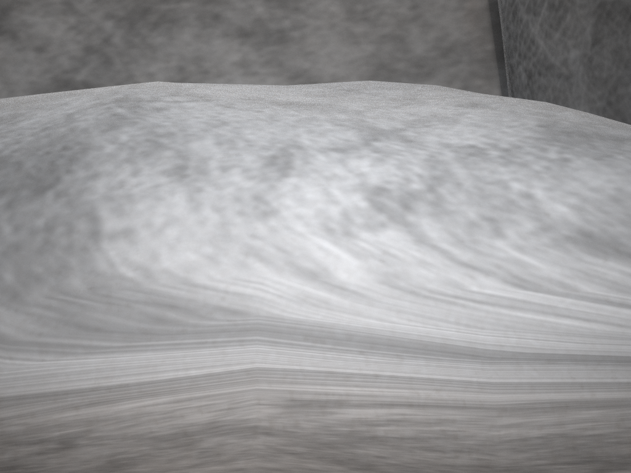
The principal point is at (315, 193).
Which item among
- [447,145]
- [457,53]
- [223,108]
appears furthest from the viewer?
[457,53]

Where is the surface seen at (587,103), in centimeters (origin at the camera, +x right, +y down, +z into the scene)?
(17, -6, 34)

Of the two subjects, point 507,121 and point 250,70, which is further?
point 250,70

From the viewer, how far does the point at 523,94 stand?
0.39 m

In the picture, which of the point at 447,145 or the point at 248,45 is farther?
the point at 248,45

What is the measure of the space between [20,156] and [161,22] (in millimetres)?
287

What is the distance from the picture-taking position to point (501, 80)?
17.0 inches

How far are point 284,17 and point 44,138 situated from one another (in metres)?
0.28

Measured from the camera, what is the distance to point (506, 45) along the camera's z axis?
41cm

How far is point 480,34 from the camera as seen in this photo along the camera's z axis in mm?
433

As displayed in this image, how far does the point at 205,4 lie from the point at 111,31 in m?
0.08

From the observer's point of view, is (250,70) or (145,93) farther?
(250,70)

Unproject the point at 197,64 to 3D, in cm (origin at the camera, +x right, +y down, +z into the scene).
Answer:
(-10, -10, 44)

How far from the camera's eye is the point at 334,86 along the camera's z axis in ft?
1.02

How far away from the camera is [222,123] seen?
0.66ft

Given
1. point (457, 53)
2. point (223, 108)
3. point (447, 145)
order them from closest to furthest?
point (447, 145)
point (223, 108)
point (457, 53)

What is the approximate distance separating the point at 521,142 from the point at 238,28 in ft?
0.99

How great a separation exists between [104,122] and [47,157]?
2 centimetres

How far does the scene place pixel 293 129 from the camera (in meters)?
0.20

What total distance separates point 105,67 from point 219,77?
0.31 ft

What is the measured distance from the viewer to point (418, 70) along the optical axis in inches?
17.1

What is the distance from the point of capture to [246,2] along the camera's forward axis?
1.44 feet

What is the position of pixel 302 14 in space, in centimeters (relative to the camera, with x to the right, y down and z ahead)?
(-1, -14, 44)
